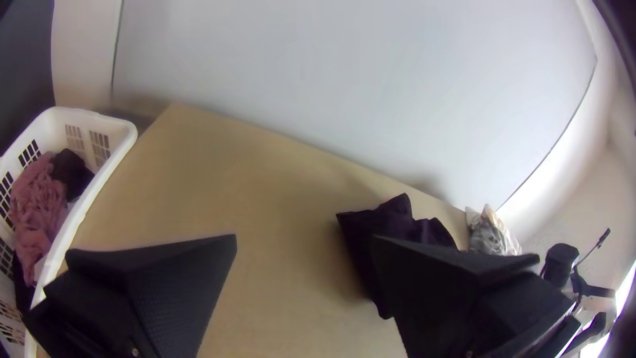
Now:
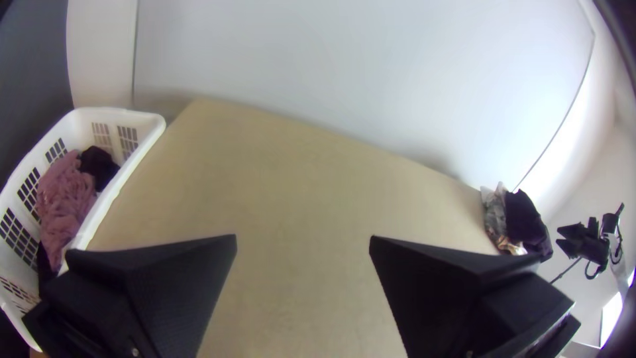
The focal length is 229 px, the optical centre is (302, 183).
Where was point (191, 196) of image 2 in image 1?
[160, 223]
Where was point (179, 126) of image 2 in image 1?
[154, 133]
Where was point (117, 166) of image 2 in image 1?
[91, 174]
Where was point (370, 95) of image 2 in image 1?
[359, 110]
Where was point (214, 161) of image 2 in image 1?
[186, 181]
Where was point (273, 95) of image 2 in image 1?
[255, 104]
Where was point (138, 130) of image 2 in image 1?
[110, 138]
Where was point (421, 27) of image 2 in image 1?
[421, 42]
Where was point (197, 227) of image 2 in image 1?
hidden
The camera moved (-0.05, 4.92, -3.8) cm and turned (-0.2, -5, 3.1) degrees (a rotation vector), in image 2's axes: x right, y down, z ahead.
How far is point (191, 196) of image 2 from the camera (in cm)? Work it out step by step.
Match in image 1: (160, 223)
Lens distortion: too large to triangulate
Depth by eye ≈ 35.2 cm
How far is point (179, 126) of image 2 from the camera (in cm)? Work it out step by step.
Match in image 1: (154, 133)
Lens distortion: too large to triangulate
Depth by eye ≈ 46.7 cm
